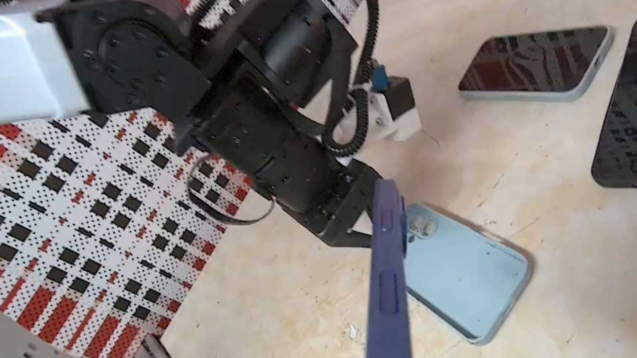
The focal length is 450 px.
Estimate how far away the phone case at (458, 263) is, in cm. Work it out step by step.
Actual size: about 7.5 cm
Opposite edges: (434, 312), (474, 231)
Apparent size = sqrt((474 - 434)^2 + (312 - 231)^2) = 90 px
Distance = focal length * actual size / apparent size = 450 * 7.5 / 90 = 37.5 cm
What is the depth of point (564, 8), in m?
0.455
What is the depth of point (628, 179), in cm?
31.0
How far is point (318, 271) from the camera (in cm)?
51.6
